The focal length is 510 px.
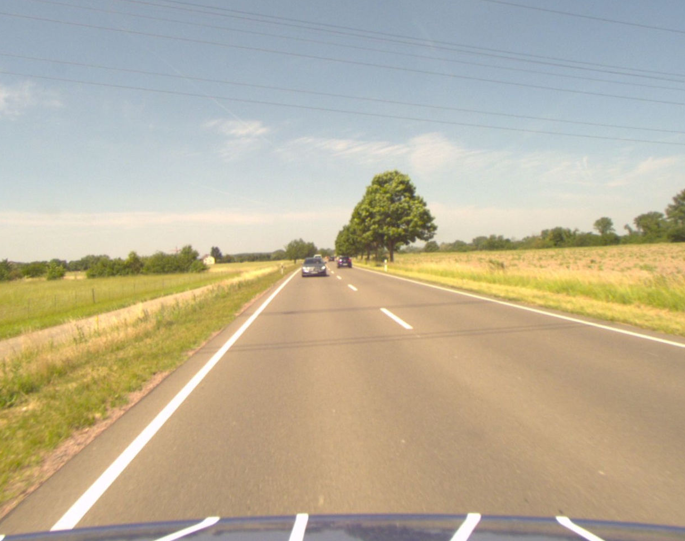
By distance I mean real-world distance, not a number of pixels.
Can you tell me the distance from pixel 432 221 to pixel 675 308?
48.1 meters

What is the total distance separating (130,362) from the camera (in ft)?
27.7

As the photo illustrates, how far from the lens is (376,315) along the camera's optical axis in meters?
13.9

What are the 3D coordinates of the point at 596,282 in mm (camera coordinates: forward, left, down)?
(16784, -7919, 367)

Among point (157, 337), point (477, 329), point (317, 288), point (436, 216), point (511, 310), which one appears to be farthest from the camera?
point (436, 216)

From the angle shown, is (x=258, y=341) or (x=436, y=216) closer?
(x=258, y=341)

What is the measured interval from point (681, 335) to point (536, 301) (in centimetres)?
630

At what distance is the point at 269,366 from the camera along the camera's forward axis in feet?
25.1

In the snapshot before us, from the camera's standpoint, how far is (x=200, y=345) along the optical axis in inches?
385

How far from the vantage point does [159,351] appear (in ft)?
31.0

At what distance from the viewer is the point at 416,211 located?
57.9 meters

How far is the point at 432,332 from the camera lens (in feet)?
35.3

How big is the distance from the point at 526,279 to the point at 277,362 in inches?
621

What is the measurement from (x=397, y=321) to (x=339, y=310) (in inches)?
119

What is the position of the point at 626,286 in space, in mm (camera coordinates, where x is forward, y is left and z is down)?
(16377, -8640, 474)

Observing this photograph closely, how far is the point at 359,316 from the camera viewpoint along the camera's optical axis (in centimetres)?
1360

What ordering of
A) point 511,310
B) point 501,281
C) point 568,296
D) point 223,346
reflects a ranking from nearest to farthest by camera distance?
point 223,346, point 511,310, point 568,296, point 501,281

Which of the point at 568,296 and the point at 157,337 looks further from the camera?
the point at 568,296

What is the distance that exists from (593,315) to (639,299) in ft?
5.57

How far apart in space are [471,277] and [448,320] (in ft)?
47.1

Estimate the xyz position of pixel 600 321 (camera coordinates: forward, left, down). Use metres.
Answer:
(11.89, -5.69, 1.11)

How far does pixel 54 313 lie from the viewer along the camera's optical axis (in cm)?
2594

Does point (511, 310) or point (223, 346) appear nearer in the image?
point (223, 346)
